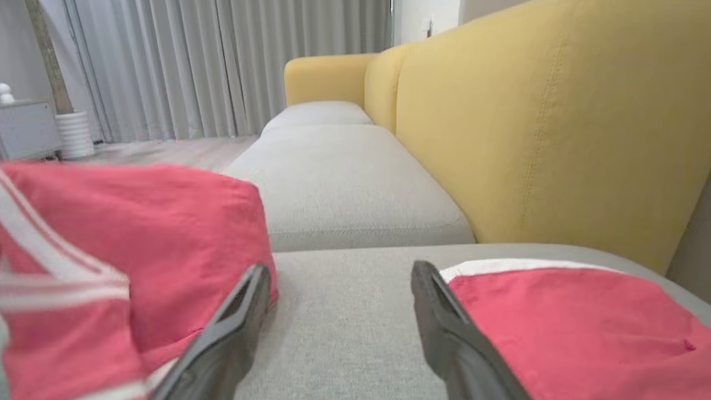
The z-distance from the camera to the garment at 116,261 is 0.211 metres.
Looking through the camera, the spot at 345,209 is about 0.610 metres away.
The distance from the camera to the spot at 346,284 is 0.336 metres.
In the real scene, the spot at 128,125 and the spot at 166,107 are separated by 0.439 metres, point to point.
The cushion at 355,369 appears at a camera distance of 0.227 metres.
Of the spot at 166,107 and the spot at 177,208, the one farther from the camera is the spot at 166,107.
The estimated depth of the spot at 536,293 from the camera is 0.258 metres.
